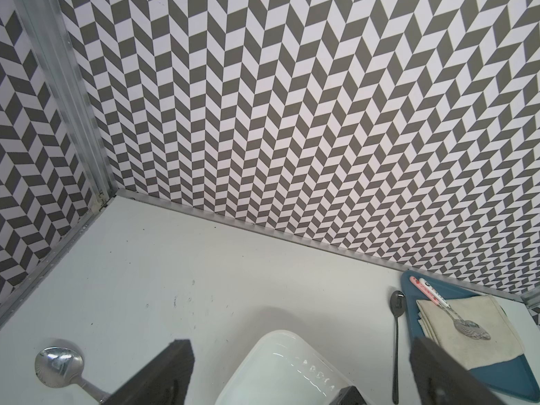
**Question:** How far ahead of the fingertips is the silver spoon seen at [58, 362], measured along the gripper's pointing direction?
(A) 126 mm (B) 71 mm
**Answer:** A

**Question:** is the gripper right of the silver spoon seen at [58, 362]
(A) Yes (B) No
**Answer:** A

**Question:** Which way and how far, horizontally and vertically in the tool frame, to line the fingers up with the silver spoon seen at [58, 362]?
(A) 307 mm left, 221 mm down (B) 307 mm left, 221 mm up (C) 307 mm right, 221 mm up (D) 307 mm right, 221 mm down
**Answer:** A

